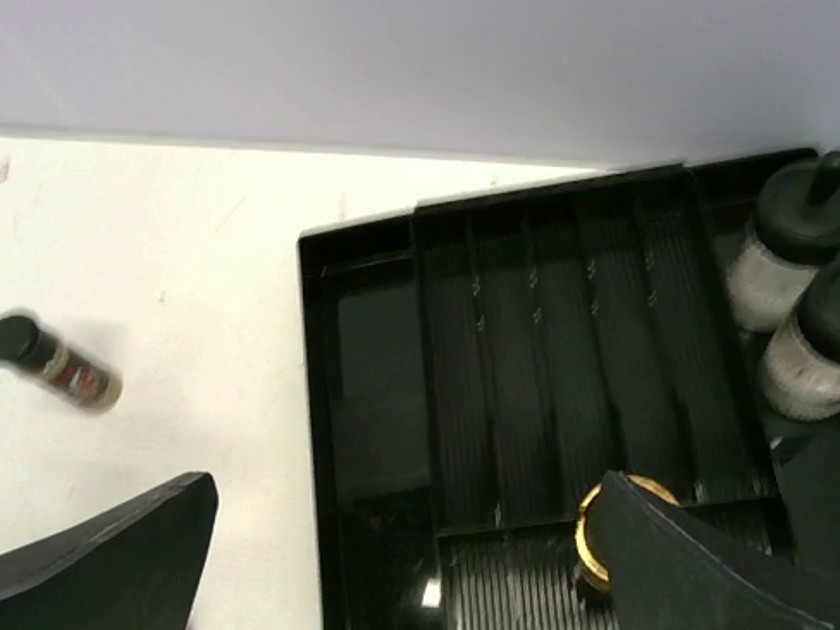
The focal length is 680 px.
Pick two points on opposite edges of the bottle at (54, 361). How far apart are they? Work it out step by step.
Physical size ≈ 3.5 cm
Edge pixels: (43, 384), (64, 343)
Size in the image = sqrt((64 - 43)^2 + (384 - 343)^2) = 46 px
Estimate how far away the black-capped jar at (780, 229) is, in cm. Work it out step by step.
Physical size ≈ 5.2 cm
Edge pixels: (755, 206), (820, 265)
Size in the image = sqrt((820 - 755)^2 + (265 - 206)^2) = 88 px
Depth = focal length * physical size / size in the image = 680 * 5.2 / 88 = 40.2 cm
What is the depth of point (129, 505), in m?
0.118
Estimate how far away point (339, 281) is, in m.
0.555
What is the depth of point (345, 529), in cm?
48.3
